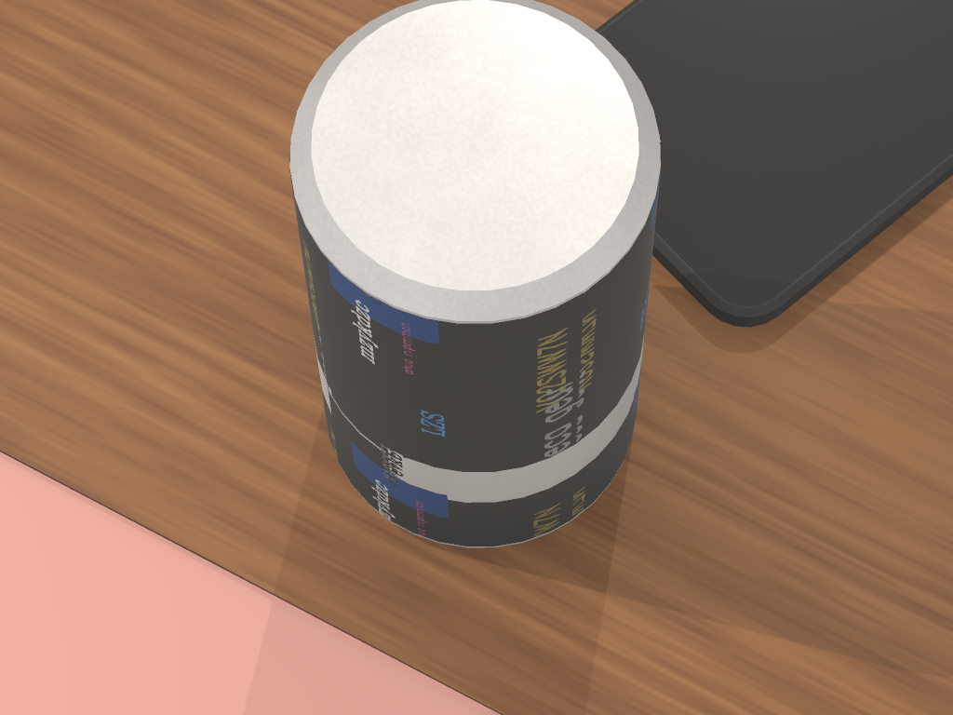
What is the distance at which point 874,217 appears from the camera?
0.650 meters

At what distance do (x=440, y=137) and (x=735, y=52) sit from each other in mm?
153

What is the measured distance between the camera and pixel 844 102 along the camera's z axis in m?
0.661

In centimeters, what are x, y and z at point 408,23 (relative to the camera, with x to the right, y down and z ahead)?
(-1.2, -6.0, 54.0)

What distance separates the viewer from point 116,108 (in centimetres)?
67.2

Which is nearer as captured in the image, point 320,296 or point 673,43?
point 320,296

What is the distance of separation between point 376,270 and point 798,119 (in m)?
0.168

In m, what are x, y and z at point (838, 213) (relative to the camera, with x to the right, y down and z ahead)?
(0.079, -0.031, 0.650)

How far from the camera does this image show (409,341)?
533 millimetres

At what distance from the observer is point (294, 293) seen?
653mm

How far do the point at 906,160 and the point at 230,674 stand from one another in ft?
0.605

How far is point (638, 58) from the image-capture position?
2.186ft

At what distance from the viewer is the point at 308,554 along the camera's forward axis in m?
0.629

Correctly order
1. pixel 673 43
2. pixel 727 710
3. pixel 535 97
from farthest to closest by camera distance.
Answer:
pixel 673 43
pixel 727 710
pixel 535 97

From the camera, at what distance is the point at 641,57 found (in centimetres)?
66.7

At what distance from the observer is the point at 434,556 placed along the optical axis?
0.629 meters

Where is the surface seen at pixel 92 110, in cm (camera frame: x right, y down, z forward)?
(-8.6, -5.5, 67.2)

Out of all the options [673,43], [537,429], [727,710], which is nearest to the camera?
[537,429]

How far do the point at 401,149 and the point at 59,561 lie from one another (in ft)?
0.486

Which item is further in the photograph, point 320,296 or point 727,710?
point 727,710

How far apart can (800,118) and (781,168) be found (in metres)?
0.013

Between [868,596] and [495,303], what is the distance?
0.143 m

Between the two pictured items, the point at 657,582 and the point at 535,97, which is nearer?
the point at 535,97
